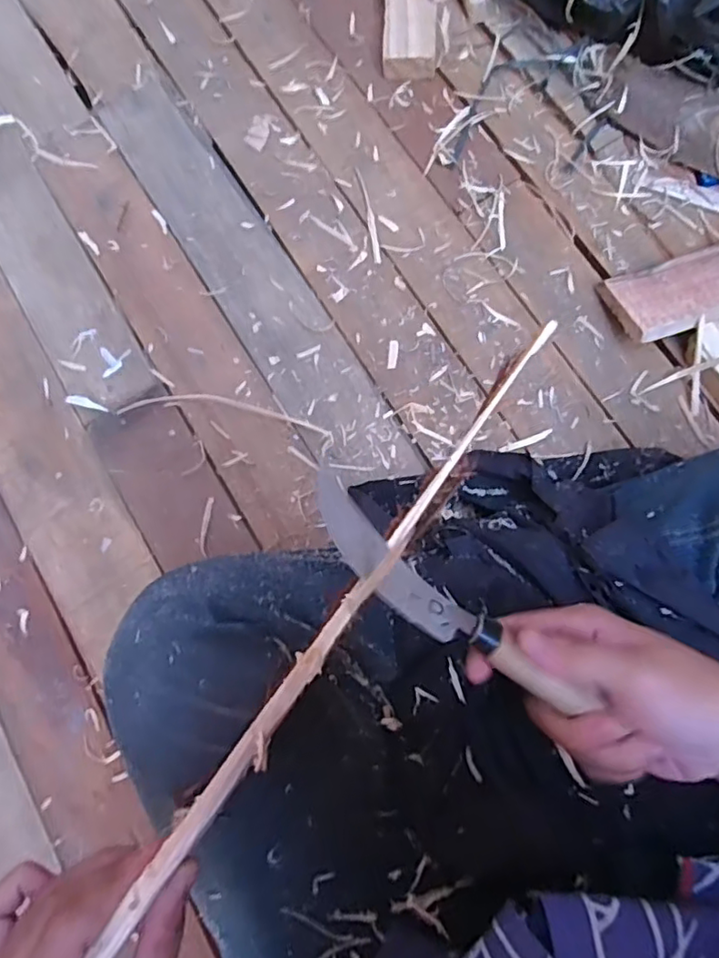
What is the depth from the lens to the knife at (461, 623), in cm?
29.7
